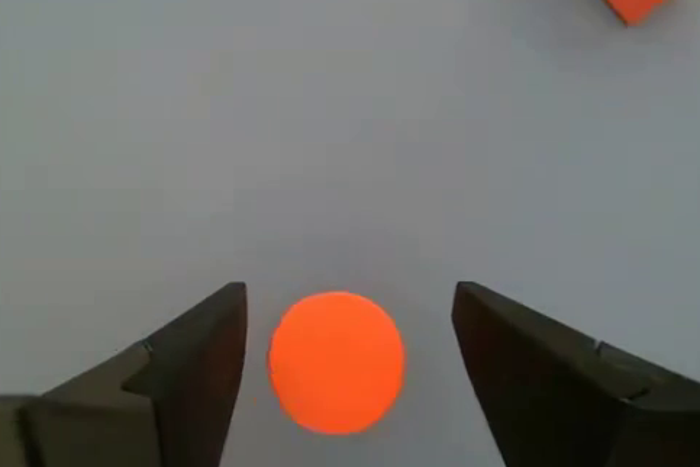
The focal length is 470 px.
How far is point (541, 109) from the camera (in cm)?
17.1
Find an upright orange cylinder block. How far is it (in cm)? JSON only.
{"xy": [336, 360], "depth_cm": 9.4}
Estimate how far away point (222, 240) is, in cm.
15.9
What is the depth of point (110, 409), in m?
0.047
